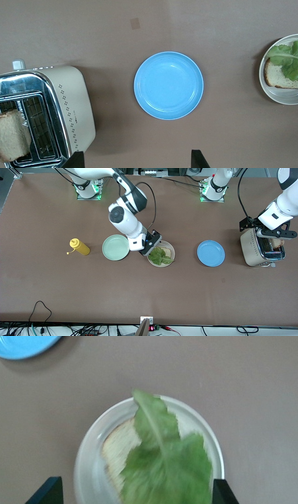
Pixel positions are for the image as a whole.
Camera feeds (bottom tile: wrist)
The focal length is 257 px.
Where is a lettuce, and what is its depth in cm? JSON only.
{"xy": [166, 474], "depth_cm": 26.6}
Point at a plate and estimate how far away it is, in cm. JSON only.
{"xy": [86, 477], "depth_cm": 35.3}
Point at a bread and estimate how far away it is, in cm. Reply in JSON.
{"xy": [115, 450], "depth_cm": 35.9}
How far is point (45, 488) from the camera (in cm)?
13.3
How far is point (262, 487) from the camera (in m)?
0.315
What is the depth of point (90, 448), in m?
0.364
